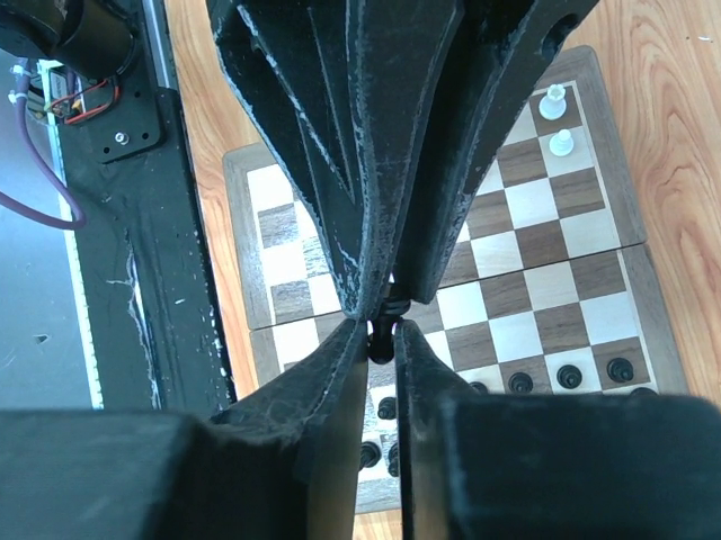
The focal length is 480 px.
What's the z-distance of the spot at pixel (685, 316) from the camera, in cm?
About 31.3 cm.
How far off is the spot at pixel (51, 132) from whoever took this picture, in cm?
Looks like 47.4 cm.
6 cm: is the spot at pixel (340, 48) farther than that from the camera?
yes
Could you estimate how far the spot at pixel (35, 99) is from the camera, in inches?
That's 18.9 in.
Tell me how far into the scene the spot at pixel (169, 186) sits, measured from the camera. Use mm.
Somewhere near 433 mm.
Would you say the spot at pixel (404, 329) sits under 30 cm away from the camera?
yes
